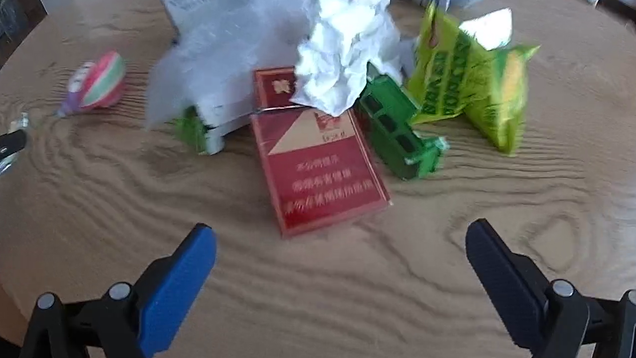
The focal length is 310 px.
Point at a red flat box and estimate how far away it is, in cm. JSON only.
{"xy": [319, 164], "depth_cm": 15.1}
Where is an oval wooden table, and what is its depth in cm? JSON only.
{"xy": [389, 313], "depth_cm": 13.5}
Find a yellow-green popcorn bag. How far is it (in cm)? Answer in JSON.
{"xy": [470, 83], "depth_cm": 16.7}
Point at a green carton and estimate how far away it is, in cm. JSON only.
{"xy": [397, 128], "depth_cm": 16.2}
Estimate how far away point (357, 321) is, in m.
0.133
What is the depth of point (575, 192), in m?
0.166
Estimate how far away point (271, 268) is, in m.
0.149
